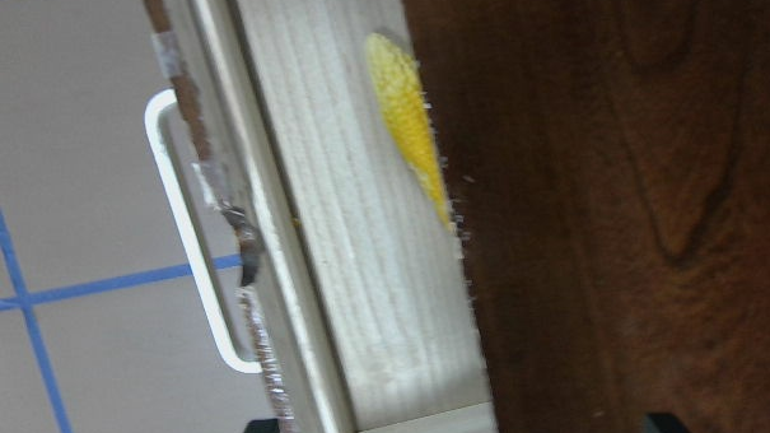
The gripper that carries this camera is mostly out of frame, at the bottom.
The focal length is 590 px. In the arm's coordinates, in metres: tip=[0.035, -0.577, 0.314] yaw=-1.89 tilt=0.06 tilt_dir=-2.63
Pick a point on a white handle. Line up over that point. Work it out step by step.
White handle: pixel (162, 103)
Going straight down, the gripper lands at: (418, 259)
Error right in the image ≈ -0.136 m
Error up in the image ≈ 0.096 m
Image right, in the arm's axes = (cos(yaw), sin(yaw)) = (cos(-1.89), sin(-1.89)) = (-0.314, -0.949)
Image up, in the arm's axes = (-sin(yaw), cos(yaw)) = (0.949, -0.314)
Move = error right × image right + error up × image up = -0.136 × (-0.314, -0.949) + 0.096 × (0.949, -0.314) = (0.134, 0.099) m
Target = tip + move = (0.035, -0.577) + (0.134, 0.099) = (0.169, -0.478) m
Distance to move = √(0.134² + 0.099²) = 0.167 m
Lined up before the move (within 0.02 m)? 0.167 ≥ 0.02, so no
